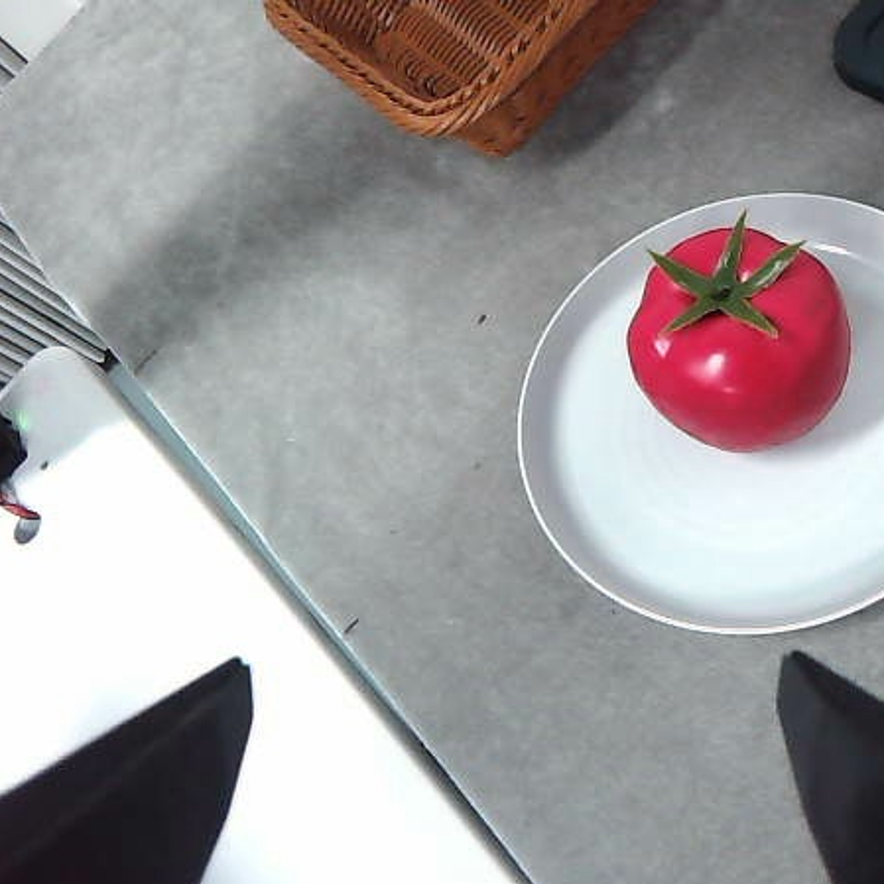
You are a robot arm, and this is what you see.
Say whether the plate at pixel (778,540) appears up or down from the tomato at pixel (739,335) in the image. down
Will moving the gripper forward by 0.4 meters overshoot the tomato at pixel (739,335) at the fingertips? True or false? true
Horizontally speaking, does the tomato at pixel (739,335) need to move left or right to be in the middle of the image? left
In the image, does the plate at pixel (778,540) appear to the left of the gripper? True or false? false
